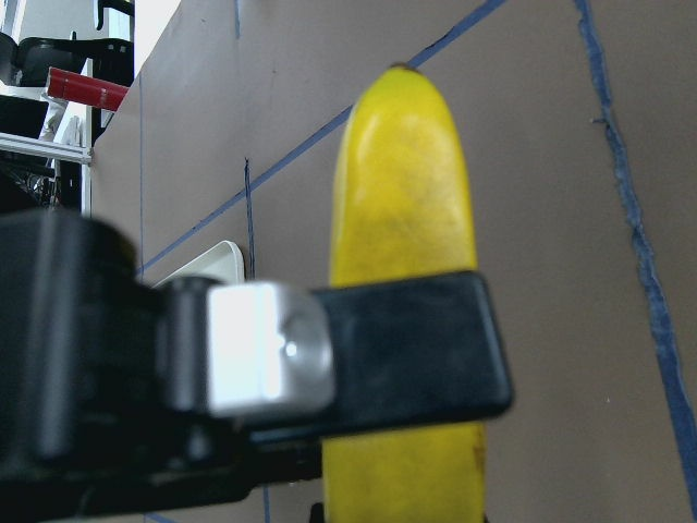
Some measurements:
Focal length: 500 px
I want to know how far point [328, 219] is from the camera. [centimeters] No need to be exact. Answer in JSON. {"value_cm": 46}
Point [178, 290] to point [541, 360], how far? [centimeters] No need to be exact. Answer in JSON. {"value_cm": 26}
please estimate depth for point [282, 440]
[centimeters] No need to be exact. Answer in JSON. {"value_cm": 7}
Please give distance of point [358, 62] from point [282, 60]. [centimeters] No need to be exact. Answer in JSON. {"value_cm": 14}
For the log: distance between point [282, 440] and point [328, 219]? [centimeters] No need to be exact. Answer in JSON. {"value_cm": 39}
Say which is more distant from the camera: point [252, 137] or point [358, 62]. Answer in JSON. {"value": "point [252, 137]"}
